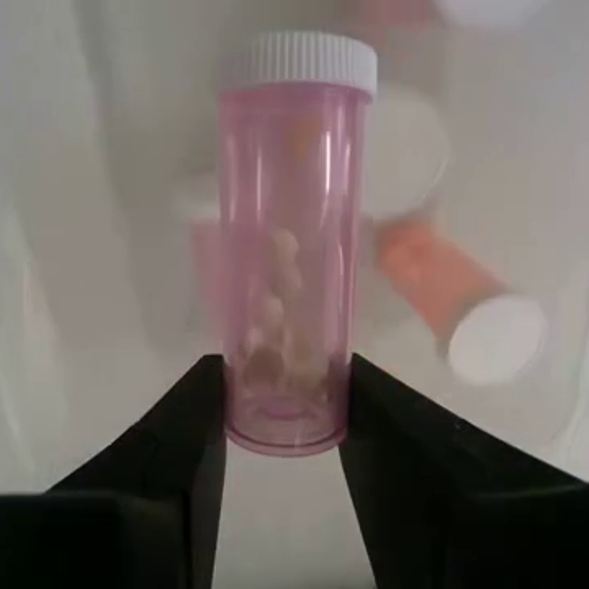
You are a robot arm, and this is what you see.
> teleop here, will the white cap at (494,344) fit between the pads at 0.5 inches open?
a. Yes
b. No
b
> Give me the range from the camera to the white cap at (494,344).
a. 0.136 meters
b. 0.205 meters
a
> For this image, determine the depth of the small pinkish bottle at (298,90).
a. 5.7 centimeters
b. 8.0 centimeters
b
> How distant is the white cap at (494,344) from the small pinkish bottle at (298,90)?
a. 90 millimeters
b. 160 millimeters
a
